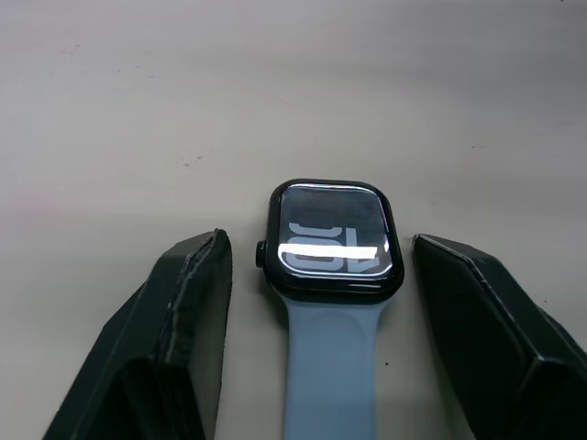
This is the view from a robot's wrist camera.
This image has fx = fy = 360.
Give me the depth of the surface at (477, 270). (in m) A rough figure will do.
0.07 m.
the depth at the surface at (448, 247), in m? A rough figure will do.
0.09 m.
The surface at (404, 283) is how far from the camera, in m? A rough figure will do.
0.10 m.
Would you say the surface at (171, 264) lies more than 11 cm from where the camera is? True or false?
False.
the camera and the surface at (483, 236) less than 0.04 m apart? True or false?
False.
